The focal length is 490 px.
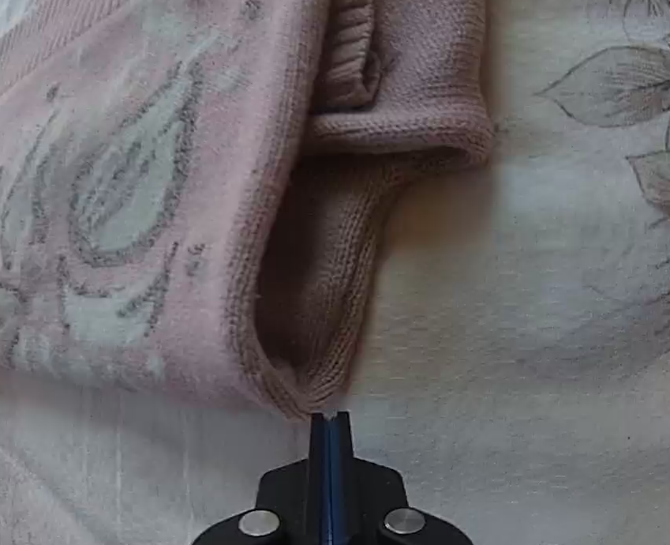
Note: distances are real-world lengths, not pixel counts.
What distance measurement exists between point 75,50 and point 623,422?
1.041 ft

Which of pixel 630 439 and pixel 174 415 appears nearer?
pixel 630 439

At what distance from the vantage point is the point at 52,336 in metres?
0.194

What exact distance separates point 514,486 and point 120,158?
19.5cm

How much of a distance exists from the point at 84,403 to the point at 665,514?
0.781 feet

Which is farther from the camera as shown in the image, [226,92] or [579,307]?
[226,92]

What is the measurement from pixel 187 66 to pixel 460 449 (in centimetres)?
17.3

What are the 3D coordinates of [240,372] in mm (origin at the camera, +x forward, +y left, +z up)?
(132, 27, -28)

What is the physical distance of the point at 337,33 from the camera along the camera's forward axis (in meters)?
0.151

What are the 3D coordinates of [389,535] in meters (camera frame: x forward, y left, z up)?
(0.072, -0.009, -0.043)

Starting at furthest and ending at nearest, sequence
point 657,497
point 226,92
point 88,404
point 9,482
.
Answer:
point 9,482
point 88,404
point 226,92
point 657,497

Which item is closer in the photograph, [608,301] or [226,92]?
[608,301]

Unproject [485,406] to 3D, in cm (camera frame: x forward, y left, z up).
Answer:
(13.9, -4.6, -4.0)

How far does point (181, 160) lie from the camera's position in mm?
168

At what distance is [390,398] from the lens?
0.149 m

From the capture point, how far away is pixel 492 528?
13.1 centimetres

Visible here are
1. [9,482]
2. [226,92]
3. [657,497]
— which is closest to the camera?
[657,497]

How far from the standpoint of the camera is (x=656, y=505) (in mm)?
112

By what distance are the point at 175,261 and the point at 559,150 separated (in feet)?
0.430

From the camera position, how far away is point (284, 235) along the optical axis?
15.5 cm

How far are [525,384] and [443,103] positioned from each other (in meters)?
0.087

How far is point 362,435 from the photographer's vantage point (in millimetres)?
150

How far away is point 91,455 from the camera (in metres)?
0.194
